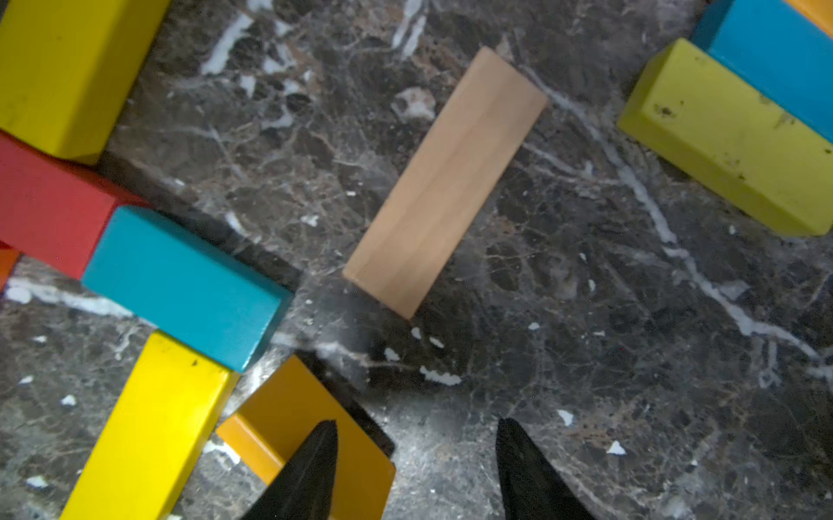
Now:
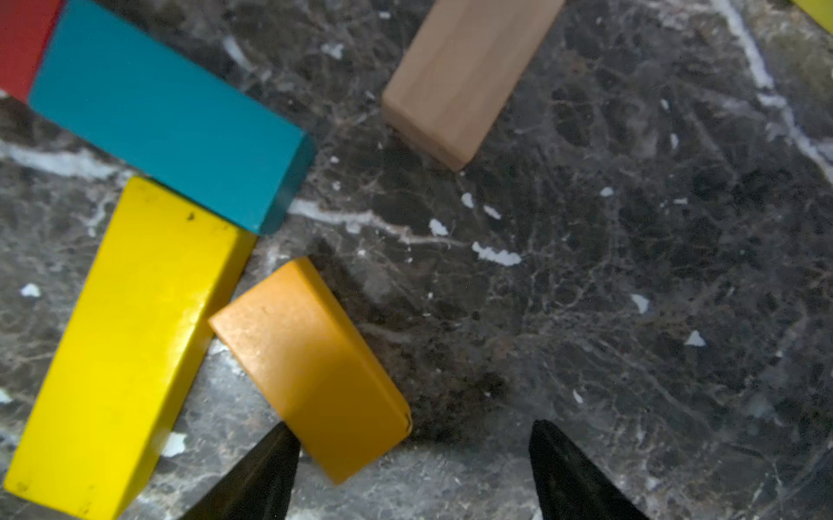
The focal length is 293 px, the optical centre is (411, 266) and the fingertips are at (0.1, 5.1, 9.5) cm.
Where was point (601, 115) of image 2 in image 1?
[528, 266]
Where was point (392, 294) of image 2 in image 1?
[353, 407]
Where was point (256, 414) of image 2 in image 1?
[238, 502]
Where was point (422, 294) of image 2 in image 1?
[378, 407]
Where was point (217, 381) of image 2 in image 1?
[208, 474]
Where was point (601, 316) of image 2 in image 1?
[531, 428]
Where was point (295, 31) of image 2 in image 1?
[281, 207]
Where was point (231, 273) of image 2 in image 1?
[221, 402]
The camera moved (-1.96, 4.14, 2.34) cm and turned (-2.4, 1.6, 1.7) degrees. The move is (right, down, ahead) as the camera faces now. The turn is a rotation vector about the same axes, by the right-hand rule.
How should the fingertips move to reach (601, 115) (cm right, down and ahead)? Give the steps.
Match in image 1: (528, 266)
Lens distortion: small
With the camera's turn undone = (528, 266) rotated by (2.4, -1.6, -1.7) degrees = (519, 250)
Disparity in y = 250 - 115 = 135 px
Pixels from centre = 250 - 266 = -16 px
Depth = (focal length * move down - pixels from centre * move ahead) / disparity = (293 * 4.14 - (-16) * 2.34) / 135 = (1213.02 - (-37.44)) / 135 = 1250.46 / 135 = 9.3 cm
Right of the camera ≈ 6.0 cm
Down from the camera ≈ -4.5 cm
From the fingertips = (right, down, depth) - fingertips = (6.0, -4.5, 9.3) - (0.1, 5.1, 9.5) = (5.9, -9.6, -0.2) cm
Would the fingertips close on that exact spot? no
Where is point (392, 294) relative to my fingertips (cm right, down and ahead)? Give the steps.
Match in image 1: (353, 407)
Lens distortion: small, but non-square pixels can throw off triangulation
Depth ≈ 9.9 cm
Right of the camera = (x - centre x) * depth / focal length = (392 - 411) * 9.9 / 293 = -0.6 cm
Down from the camera = (y - centre y) * depth / focal length = (294 - 266) * 9.9 / 293 = 0.9 cm
From the fingertips = (right, down, depth) - fingertips = (-0.6, 0.9, 9.9) - (0.1, 5.1, 9.5) = (-0.7, -4.2, 0.4) cm
Would the fingertips close on that exact spot? no
